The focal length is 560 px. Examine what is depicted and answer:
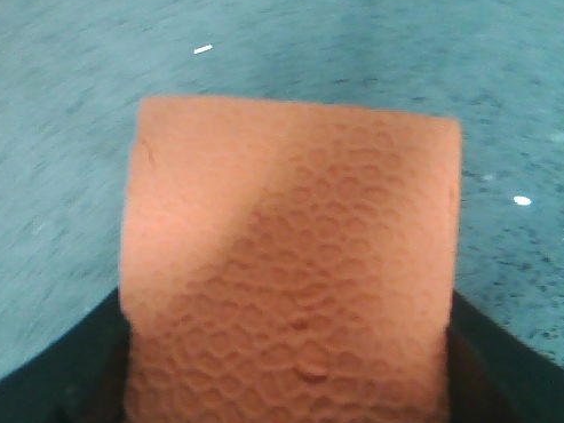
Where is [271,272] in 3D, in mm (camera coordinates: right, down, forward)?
(-2, 10, 94)

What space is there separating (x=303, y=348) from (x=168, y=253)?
0.03 m

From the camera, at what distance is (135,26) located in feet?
0.77

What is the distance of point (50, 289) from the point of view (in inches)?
8.78

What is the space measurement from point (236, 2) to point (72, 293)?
0.445 feet

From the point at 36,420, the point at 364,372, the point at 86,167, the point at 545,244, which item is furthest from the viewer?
the point at 86,167

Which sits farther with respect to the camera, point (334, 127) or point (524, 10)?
point (524, 10)

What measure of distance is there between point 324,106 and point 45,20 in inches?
7.55

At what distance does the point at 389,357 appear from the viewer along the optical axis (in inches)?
3.65

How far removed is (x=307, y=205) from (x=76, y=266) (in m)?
0.15

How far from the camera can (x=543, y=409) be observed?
7.1 cm

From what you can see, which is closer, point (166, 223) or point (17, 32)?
point (166, 223)

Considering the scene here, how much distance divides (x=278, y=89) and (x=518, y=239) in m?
0.11

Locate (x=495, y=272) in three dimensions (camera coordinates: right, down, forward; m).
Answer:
(0.078, 0.022, 0.207)

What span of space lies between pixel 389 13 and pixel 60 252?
0.16 meters

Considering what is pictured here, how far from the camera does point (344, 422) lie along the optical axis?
9.1cm

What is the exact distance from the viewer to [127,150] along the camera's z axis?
0.749 feet

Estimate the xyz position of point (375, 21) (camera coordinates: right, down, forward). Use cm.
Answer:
(3.8, -7.7, 22.5)

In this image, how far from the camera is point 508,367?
81mm

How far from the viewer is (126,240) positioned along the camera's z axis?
96 mm

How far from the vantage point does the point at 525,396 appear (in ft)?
0.24

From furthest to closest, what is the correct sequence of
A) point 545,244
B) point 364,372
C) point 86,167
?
point 86,167 > point 545,244 > point 364,372
